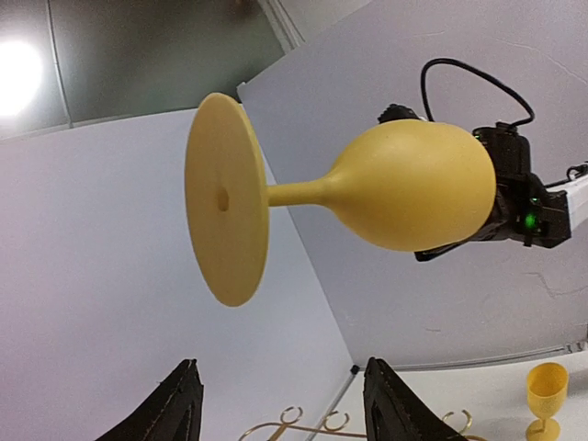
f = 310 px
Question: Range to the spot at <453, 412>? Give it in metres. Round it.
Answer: about 0.56 metres

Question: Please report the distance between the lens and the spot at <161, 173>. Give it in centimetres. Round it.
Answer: about 63 centimetres

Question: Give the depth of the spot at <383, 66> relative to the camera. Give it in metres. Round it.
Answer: about 0.64 metres

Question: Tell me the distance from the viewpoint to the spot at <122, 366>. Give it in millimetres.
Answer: about 458 millimetres

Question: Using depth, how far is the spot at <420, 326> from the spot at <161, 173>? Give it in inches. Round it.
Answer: about 31 inches

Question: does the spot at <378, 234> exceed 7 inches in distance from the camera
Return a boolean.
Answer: false

